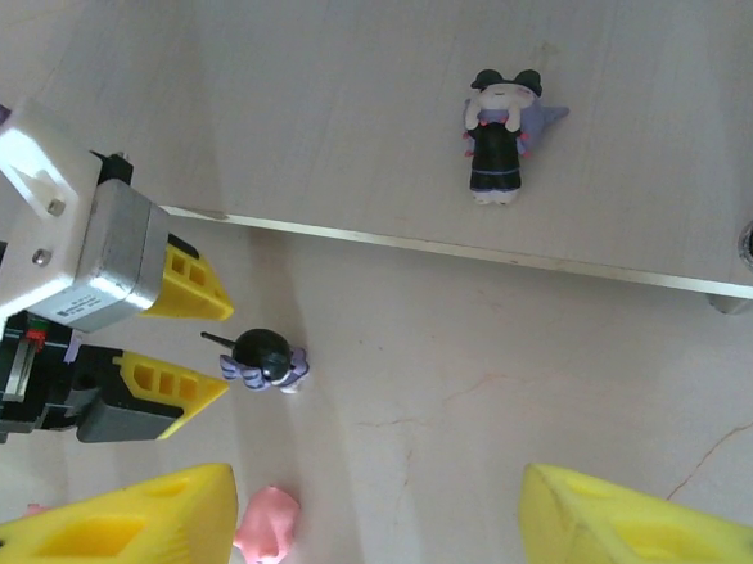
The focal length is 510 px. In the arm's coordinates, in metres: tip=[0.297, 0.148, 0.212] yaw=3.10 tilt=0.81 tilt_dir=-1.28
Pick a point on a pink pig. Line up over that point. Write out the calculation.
Pink pig: pixel (264, 538)
Going straight down, the gripper lands at: (494, 468)
Gap right in the image ≈ -0.128 m
Gap up in the image ≈ -0.039 m
Image right, in the arm's axes = (cos(yaw), sin(yaw)) = (cos(3.10), sin(3.10)) = (-0.999, 0.042)
Image up, in the arm's axes = (-sin(yaw), cos(yaw)) = (-0.042, -0.999)
Move = gap right × image right + gap up × image up = -0.128 × (-0.999, 0.042) + (-0.039) × (-0.042, -0.999) = (0.130, 0.034) m
Target = tip + move = (0.297, 0.148) + (0.130, 0.034) = (0.427, 0.182) m
Length of the move = √(0.130² + 0.034²) = 0.134 m
Lined up before the move (within 0.02 m)? 0.134 ≥ 0.02, so no
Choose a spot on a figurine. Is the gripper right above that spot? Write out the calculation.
Figurine: pixel (264, 360)
Going straight down, the gripper lands at: (494, 468)
Gap right in the image ≈ -0.122 m
Gap up in the image ≈ 0.059 m
Image right, in the arm's axes = (cos(yaw), sin(yaw)) = (cos(3.10), sin(3.10)) = (-0.999, 0.042)
Image up, in the arm's axes = (-sin(yaw), cos(yaw)) = (-0.042, -0.999)
Move = gap right × image right + gap up × image up = -0.122 × (-0.999, 0.042) + 0.059 × (-0.042, -0.999) = (0.119, -0.064) m
Target = tip + move = (0.297, 0.148) + (0.119, -0.064) = (0.416, 0.084) m
Length of the move = √(0.119² + (-0.064)²) = 0.135 m
Lined up (within 0.02 m)? 0.135 ≥ 0.02, so no
